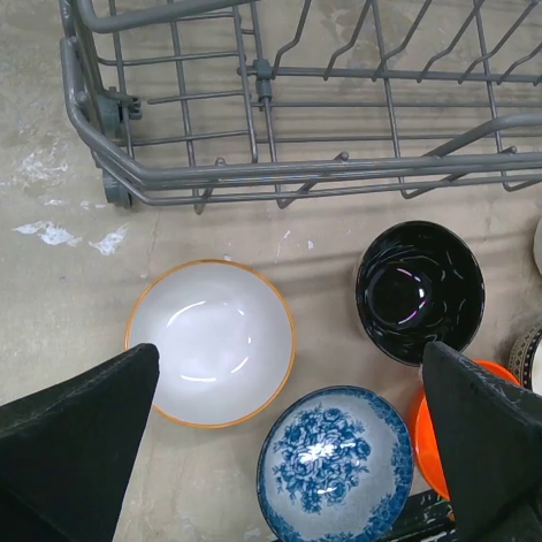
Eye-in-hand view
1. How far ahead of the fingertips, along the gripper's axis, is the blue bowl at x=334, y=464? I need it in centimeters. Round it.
5 centimeters from the fingertips.
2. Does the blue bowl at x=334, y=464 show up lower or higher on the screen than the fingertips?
The blue bowl at x=334, y=464 is lower in the image.
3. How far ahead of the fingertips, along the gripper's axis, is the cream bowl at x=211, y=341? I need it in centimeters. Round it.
11 centimeters from the fingertips.
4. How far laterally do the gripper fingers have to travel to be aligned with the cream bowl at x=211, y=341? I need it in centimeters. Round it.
Looks like 7 centimeters to the left.
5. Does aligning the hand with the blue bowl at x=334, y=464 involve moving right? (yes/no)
yes
